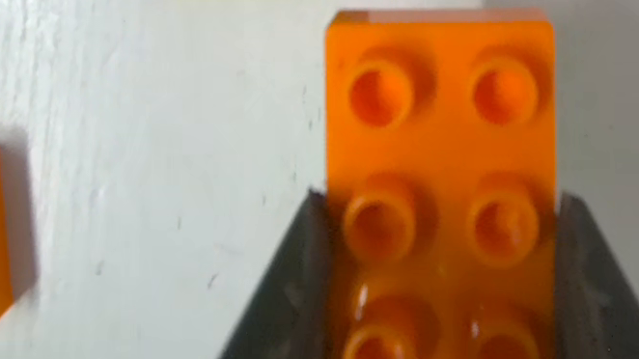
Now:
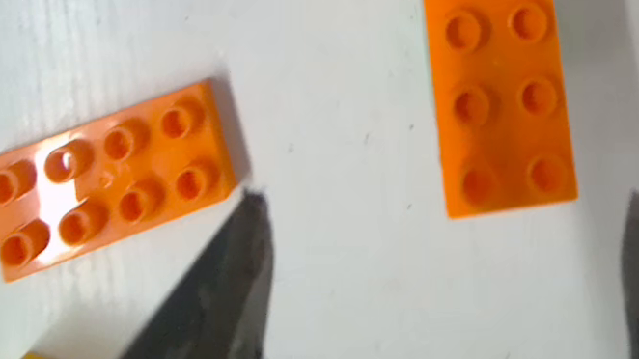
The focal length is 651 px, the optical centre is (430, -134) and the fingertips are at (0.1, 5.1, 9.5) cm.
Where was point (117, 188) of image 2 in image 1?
out of view
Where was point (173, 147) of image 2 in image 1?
out of view
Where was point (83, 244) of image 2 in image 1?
out of view
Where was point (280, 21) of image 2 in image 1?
[113, 86]
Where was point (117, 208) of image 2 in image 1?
out of view
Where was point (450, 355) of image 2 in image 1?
out of view
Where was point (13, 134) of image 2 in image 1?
out of view
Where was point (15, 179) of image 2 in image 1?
out of view
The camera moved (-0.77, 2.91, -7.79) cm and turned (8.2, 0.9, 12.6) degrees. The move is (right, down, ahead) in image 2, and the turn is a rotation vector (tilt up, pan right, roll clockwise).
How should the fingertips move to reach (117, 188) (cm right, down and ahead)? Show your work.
Match in image 1: out of view, so can't triangulate
Estimated depth ≈ 18.5 cm
Right of the camera ≈ -8.9 cm
Down from the camera ≈ 8.6 cm
From the fingertips = (right, down, depth) - fingertips = (-8.9, 8.6, 18.5) - (0.1, 5.1, 9.5) = (-9.0, 3.5, 9.0) cm
Between the fingers? no
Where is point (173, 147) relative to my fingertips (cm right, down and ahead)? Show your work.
Match in image 1: out of view, so can't triangulate
Estimated depth ≈ 18.7 cm
Right of the camera ≈ -7.4 cm
Down from the camera ≈ 7.6 cm
From the fingertips = (right, down, depth) - fingertips = (-7.4, 7.6, 18.7) - (0.1, 5.1, 9.5) = (-7.5, 2.5, 9.2) cm
Between the fingers? no
